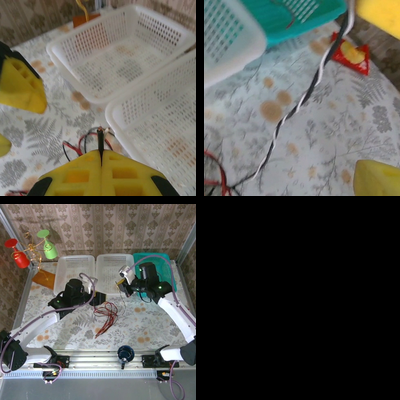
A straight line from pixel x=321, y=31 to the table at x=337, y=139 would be 27.2 centimeters long.
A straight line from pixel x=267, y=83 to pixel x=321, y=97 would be 11.5 centimeters long.
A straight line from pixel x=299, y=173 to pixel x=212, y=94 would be 17.4 centimeters long.
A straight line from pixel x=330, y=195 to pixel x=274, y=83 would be 20.1 centimeters long.
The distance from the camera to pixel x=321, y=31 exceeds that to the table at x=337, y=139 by 14.4 centimeters.
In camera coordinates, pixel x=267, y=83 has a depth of 45.4 centimeters.
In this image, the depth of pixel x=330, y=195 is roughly 41.6 centimeters.
